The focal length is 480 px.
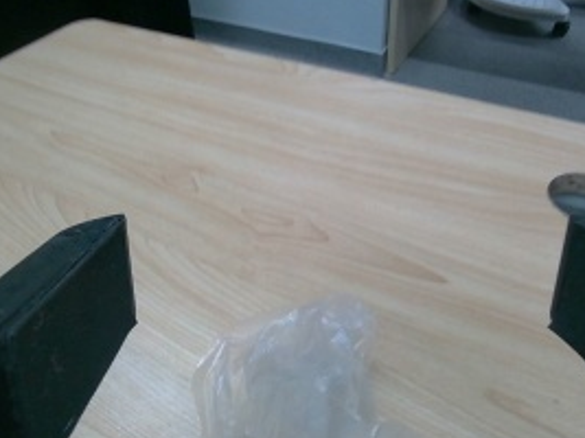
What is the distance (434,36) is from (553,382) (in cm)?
172.2

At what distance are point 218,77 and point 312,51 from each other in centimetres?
127.8

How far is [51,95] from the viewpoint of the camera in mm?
435

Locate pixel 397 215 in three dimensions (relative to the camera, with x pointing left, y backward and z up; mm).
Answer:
(-66, -298, 2)

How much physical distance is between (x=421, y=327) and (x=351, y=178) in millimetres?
119

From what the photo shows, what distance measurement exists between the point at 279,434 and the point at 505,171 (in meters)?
0.223

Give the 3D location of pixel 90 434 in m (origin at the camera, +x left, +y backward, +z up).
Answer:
(0.090, -0.217, -0.097)

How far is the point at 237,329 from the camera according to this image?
9.84 inches

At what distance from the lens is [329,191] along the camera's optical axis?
0.317 m

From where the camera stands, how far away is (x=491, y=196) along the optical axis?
0.304 m

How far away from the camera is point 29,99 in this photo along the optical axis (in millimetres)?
431

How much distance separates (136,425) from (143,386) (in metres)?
0.019

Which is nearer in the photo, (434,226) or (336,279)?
(336,279)

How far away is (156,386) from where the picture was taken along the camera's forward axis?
9.11 inches

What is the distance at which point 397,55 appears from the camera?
1.534 m

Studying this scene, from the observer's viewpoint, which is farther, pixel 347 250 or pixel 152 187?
pixel 152 187

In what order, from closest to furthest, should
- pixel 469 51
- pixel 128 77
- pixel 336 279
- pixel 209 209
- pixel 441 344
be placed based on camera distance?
pixel 441 344 → pixel 336 279 → pixel 209 209 → pixel 128 77 → pixel 469 51

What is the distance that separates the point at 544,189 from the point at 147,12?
144.0cm

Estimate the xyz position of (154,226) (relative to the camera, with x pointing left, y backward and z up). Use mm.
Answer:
(88, -306, -5)

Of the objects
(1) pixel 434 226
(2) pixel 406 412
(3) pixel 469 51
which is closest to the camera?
(2) pixel 406 412

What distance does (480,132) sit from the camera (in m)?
0.351

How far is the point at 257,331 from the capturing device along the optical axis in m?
0.248
